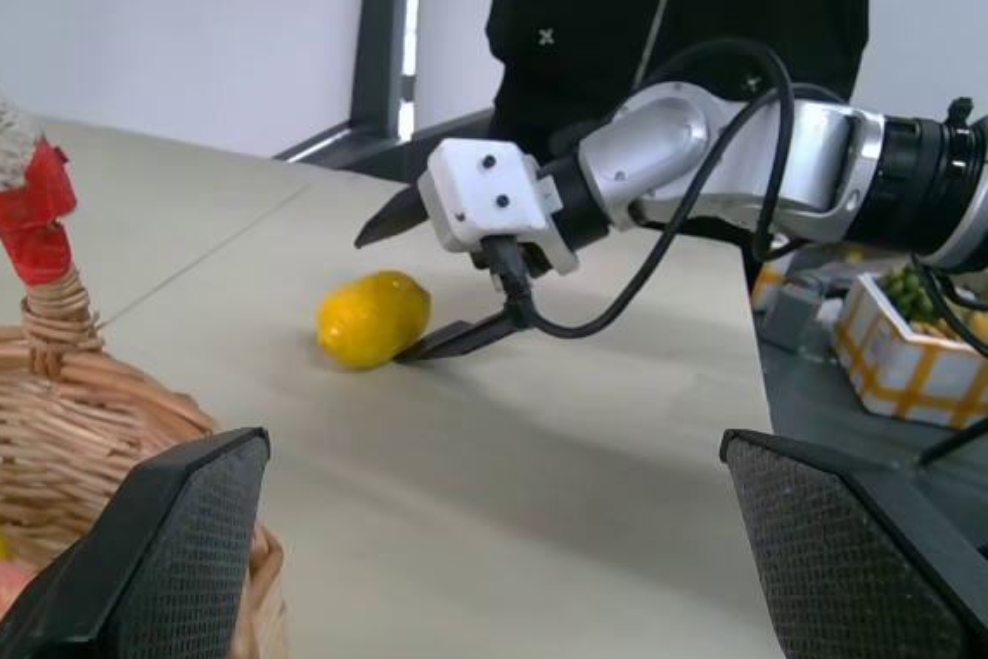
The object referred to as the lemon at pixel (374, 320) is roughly 7 cm long.
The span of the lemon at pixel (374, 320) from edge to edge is 5 cm.
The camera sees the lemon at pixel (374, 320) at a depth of 37 cm.
